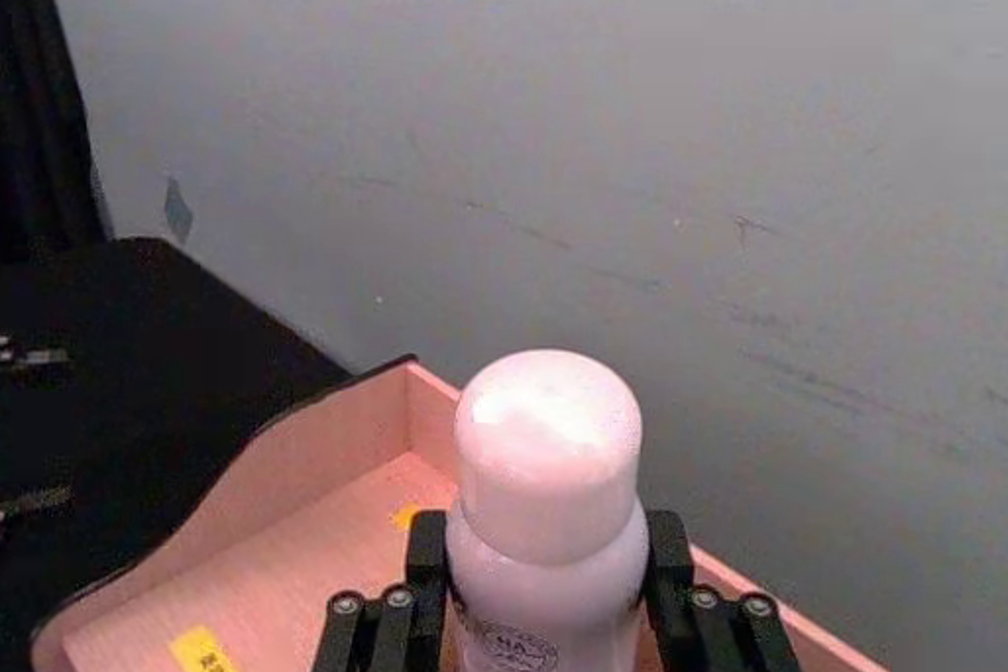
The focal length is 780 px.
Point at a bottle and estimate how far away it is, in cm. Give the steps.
Pixel: (547, 543)
Edge pixels: (446, 530), (642, 521)
Apparent size = sqrt((642 - 446)**2 + (530 - 521)**2) = 196 px
Real size ~ 3.7 cm
Depth = focal length * real size / apparent size = 780 * 3.7 / 196 = 14.7 cm
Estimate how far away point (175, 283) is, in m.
0.743
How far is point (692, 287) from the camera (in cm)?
35.8
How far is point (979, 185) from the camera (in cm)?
25.8
